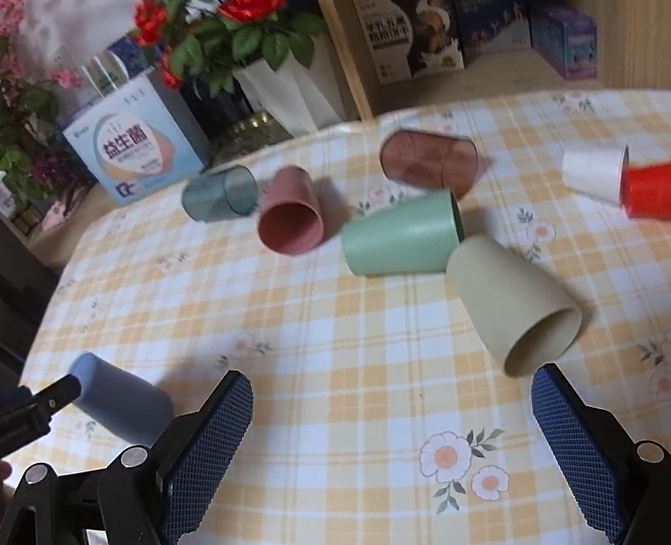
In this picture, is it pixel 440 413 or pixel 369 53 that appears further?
pixel 369 53

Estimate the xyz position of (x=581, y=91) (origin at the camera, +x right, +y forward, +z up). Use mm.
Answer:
(350, 443, 269)

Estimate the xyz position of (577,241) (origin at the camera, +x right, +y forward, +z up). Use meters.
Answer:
(0.218, 0.306, 0.029)

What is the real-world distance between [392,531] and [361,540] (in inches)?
0.90

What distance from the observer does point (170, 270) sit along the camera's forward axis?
498 millimetres

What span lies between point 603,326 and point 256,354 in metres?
0.303

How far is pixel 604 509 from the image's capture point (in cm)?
5.6

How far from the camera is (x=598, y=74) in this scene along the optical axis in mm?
483

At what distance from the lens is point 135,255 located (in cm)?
56.5

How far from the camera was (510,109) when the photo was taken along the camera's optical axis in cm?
46.5

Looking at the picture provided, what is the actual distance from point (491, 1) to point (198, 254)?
675mm

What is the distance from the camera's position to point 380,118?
0.525 meters

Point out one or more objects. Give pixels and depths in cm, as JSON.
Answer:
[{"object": "beige cup", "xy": [513, 305], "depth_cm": 22.9}]

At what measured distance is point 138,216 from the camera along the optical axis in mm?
651

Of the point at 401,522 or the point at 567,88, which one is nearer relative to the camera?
the point at 401,522

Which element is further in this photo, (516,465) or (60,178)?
(60,178)

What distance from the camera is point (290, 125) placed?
0.577 meters

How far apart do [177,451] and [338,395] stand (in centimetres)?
23.5
